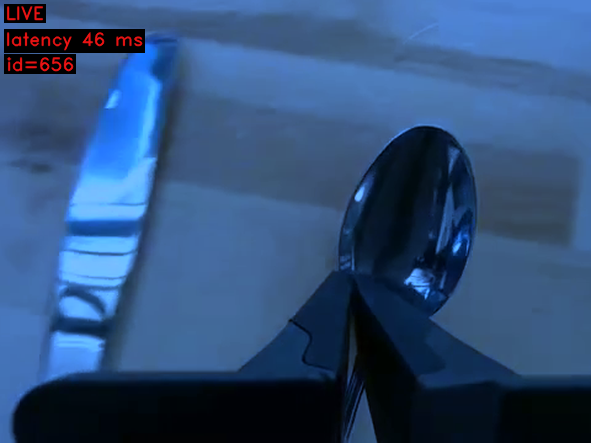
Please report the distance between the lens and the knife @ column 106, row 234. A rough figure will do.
11 centimeters
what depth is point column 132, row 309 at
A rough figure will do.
11 centimeters
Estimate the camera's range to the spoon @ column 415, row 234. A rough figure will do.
10 centimeters
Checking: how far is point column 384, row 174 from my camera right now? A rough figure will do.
10 centimeters
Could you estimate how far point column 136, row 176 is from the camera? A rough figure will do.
11 centimeters
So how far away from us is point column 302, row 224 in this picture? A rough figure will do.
11 centimeters
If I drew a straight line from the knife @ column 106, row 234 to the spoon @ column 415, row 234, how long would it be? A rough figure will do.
8 centimeters
